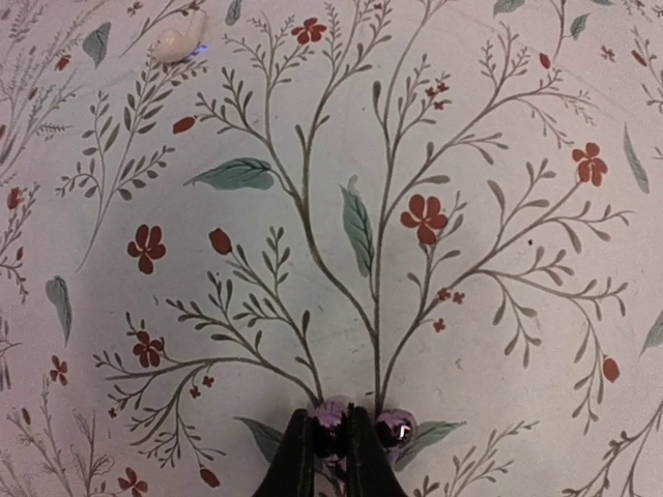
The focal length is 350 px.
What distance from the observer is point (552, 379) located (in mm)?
97

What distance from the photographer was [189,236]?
0.374 feet

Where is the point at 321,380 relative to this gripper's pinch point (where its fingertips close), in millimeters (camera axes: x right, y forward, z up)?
(-2, 10, 10)

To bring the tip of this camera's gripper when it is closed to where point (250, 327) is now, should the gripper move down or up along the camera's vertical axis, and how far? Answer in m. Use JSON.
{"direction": "up", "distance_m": 0.025}

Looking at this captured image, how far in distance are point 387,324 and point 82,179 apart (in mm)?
133

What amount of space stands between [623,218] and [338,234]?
111mm

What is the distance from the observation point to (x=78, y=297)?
0.373 feet

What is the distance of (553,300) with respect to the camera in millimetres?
101

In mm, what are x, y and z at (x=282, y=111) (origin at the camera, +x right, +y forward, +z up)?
(-16, 119, 47)

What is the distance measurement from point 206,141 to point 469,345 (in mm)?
114

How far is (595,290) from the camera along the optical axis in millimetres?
101

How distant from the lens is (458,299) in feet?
0.342

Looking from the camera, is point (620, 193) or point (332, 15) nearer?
point (620, 193)

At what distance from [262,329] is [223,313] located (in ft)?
0.046

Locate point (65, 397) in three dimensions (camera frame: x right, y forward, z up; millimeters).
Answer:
(-107, 107, -63)

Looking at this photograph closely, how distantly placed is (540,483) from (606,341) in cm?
5.6

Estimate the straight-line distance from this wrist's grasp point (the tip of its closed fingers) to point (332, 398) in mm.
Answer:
9

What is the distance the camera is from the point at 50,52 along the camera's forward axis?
0.461ft

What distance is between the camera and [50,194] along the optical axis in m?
0.123

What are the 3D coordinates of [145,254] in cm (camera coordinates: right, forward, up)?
(-6.5, 11.4, -0.4)

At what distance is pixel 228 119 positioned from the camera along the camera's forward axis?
0.121 metres

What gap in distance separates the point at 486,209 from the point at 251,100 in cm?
9.1

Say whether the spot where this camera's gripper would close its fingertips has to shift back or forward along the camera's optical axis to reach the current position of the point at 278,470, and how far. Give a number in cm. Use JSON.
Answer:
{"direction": "back", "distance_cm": 3.1}

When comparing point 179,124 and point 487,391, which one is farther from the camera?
point 179,124

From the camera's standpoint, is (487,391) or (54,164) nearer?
(487,391)
